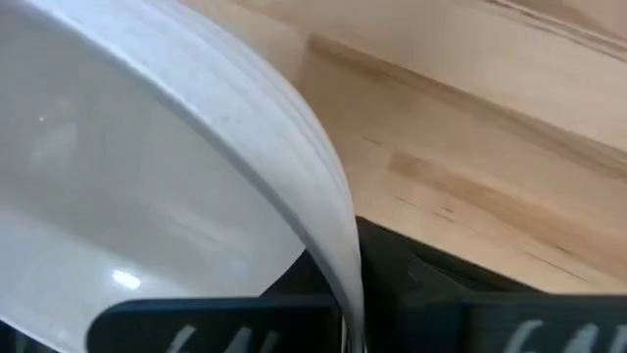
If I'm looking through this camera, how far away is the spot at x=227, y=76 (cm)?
roughly 6 cm
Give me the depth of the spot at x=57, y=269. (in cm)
roughly 13 cm
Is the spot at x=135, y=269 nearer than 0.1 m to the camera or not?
no
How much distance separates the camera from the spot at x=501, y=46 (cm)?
roughly 16 cm
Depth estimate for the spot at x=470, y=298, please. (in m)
roughly 0.04 m
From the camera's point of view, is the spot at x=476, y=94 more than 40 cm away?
no
